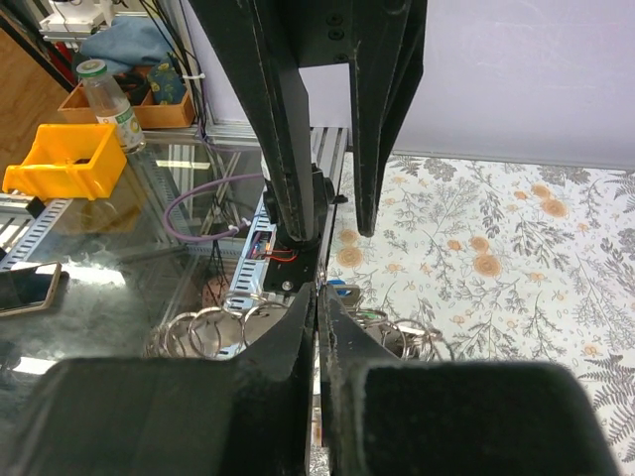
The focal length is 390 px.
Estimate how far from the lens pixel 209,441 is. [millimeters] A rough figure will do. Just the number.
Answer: 30
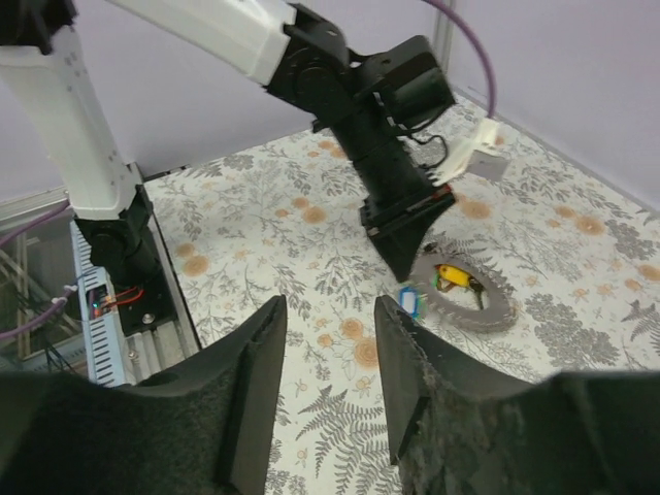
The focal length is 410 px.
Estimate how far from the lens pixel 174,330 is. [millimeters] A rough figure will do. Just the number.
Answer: 529
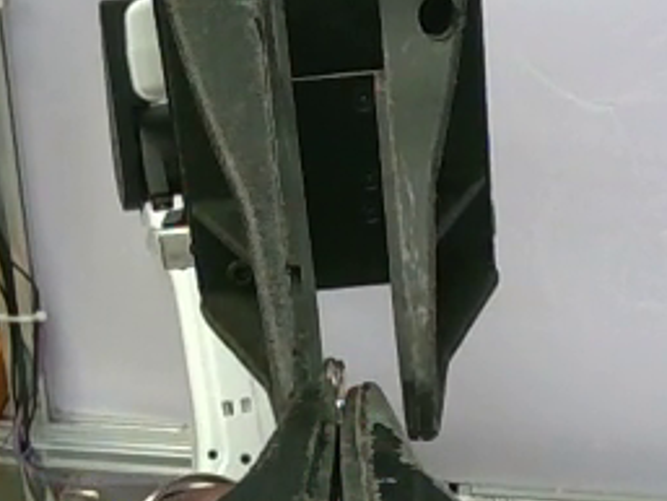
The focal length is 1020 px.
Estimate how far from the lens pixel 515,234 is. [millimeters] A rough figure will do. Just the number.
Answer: 812
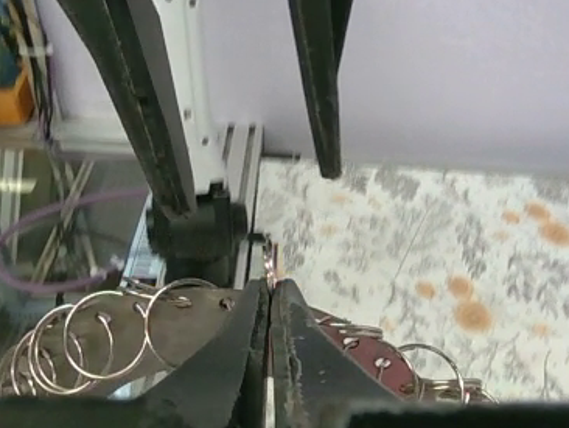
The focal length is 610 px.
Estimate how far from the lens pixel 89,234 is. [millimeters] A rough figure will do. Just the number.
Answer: 689
